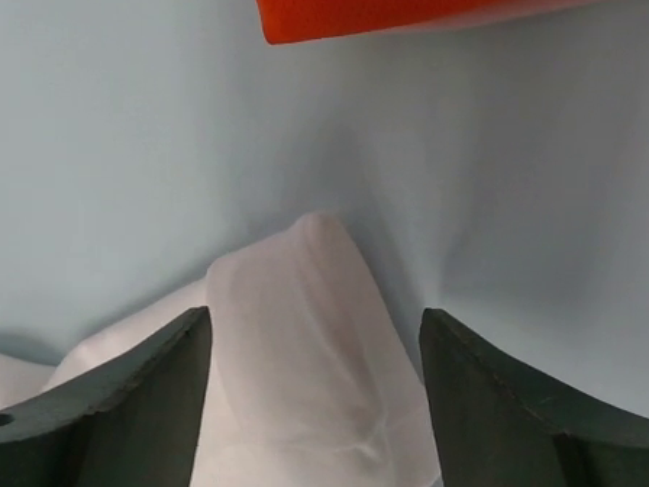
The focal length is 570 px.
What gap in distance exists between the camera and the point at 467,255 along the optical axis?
0.472 ft

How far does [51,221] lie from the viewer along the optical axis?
8.57 inches

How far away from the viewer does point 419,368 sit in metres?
0.167

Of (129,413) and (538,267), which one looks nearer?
(129,413)

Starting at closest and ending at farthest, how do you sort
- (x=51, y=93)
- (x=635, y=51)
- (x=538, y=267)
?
1. (x=635, y=51)
2. (x=538, y=267)
3. (x=51, y=93)

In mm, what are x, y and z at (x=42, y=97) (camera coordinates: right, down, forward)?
(-94, -48, 188)

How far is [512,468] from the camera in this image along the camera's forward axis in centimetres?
7.9

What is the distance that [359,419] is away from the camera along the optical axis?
17.3 centimetres

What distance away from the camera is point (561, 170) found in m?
0.125

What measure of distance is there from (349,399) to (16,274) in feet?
0.546

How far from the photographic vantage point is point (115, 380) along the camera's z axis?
9.1 centimetres

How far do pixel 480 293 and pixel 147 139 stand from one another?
0.109 meters

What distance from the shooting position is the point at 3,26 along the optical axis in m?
0.181

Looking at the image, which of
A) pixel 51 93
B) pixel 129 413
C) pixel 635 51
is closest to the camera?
pixel 129 413

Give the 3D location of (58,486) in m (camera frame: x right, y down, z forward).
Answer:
(-0.029, 0.027, 0.061)

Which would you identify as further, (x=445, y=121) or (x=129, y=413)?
(x=445, y=121)

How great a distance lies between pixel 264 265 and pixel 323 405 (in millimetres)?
48

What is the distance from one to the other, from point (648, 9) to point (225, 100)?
0.330 ft

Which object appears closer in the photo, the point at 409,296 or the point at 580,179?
the point at 580,179

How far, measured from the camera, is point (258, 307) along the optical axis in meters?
0.169

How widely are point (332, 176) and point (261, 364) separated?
6.5 cm

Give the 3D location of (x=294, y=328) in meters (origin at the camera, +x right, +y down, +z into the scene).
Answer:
(-0.009, 0.025, 0.166)

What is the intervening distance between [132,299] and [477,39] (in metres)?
0.156
